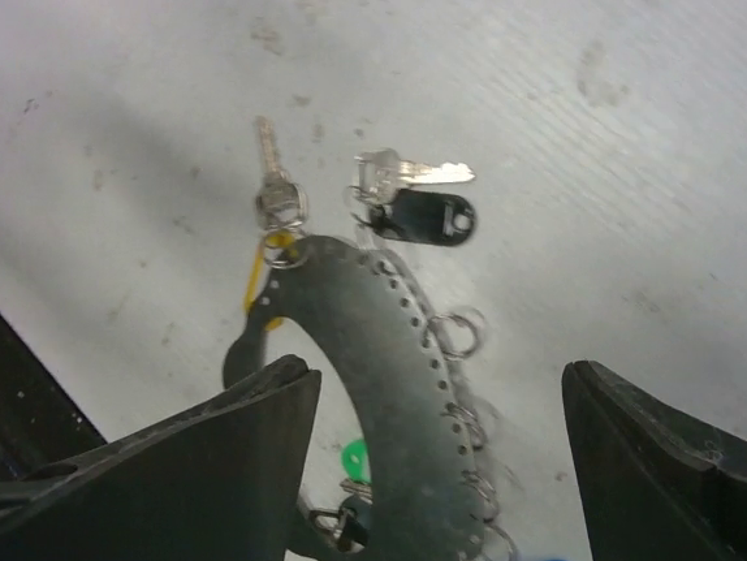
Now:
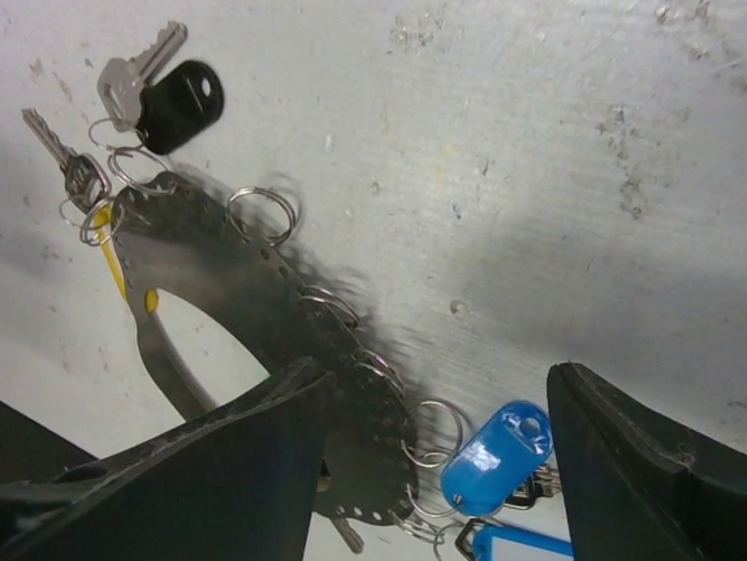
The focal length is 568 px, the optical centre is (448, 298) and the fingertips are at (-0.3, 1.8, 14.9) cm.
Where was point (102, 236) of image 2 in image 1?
[264, 253]
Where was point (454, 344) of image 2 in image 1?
[541, 499]
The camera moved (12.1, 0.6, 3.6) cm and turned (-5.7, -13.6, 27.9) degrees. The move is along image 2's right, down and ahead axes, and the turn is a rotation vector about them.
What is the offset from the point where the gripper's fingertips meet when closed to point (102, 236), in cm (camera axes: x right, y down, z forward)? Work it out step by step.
In image 1: (264, 253)
Lens distortion: small
Without the rotation = (264, 253) rotated by (5.7, 13.6, -27.9) degrees = (386, 258)
Disparity in x = 386 - 102 = 284 px
Pixels from centre = 386 - 448 = -62 px
Depth = (focal length * move right - pixels from centre * move ahead) / disparity = (568 * 12.1 - (-62) * 3.6) / 284 = (6872.8 - (-223.2)) / 284 = 7096 / 284 = 25.0 cm
Right of the camera ~ -15.5 cm
Down from the camera ~ -2.8 cm
Offset = (right, down, depth) - fingertips = (-15.5, -2.8, 25.0) - (-0.3, 1.8, 14.9) = (-15.2, -4.6, 10.1) cm
Would the fingertips close on that exact spot? no
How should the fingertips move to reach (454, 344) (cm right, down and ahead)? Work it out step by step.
In image 1: (541, 499)
Lens distortion: small
Without the rotation = (541, 499) rotated by (5.7, 13.6, -27.9) degrees = (756, 350)
Disparity in x = 756 - 454 = 302 px
Pixels from centre = 756 - 448 = 308 px
Depth = (focal length * move right - pixels from centre * move ahead) / disparity = (568 * 12.1 - 308 * 3.6) / 302 = (6872.8 - 1108.8) / 302 = 5764 / 302 = 19.1 cm
Right of the camera = (x - centre x) * depth / focal length = (454 - 448) * 19.1 / 568 = 0.2 cm
Down from the camera = (y - centre y) * depth / focal length = (344 - 298) * 19.1 / 568 = 1.5 cm
Offset = (right, down, depth) - fingertips = (0.2, 1.5, 19.1) - (-0.3, 1.8, 14.9) = (0.5, -0.3, 4.2) cm
Would the fingertips close on that exact spot? no
